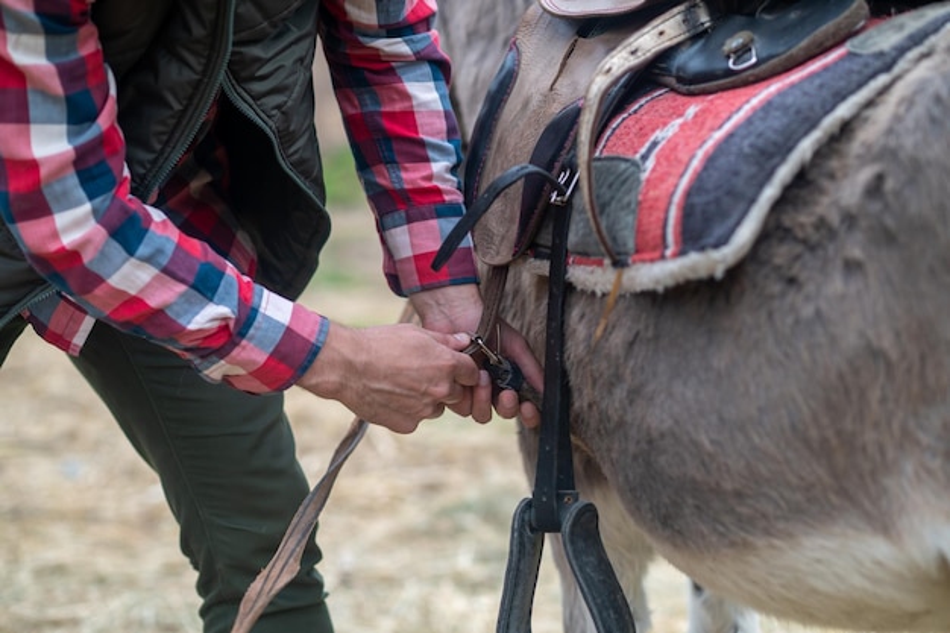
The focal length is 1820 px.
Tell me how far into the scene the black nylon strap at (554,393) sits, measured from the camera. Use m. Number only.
1.580
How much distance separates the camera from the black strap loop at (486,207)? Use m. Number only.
1.547
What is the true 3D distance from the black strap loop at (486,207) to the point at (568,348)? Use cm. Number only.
14.4
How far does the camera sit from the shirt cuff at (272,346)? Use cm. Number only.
151.5
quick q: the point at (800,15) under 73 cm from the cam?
No
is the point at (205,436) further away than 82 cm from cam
Yes
